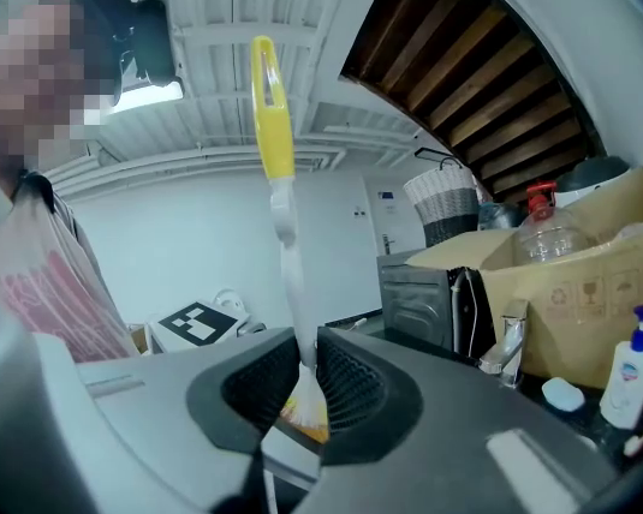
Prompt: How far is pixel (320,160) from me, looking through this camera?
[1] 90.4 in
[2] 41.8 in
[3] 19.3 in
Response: [1]

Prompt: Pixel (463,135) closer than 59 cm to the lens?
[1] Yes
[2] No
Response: [2]

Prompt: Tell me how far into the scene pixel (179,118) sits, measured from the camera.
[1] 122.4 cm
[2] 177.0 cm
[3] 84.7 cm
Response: [1]

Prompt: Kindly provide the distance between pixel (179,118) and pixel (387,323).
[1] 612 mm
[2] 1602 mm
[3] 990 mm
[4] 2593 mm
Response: [4]

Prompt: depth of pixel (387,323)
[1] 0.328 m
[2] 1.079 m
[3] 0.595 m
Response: [2]

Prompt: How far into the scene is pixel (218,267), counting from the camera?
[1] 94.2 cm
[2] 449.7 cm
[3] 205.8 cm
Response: [3]

